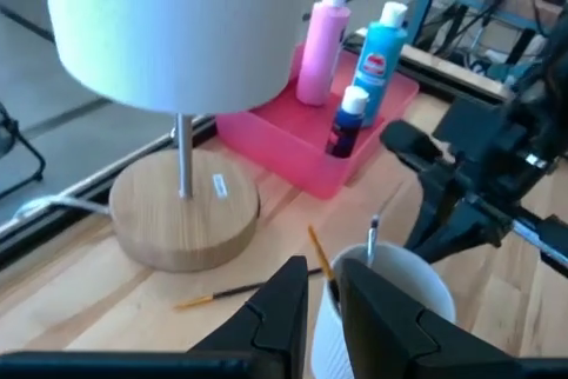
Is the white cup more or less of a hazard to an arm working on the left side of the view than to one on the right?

less

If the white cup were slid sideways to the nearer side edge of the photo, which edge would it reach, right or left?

right

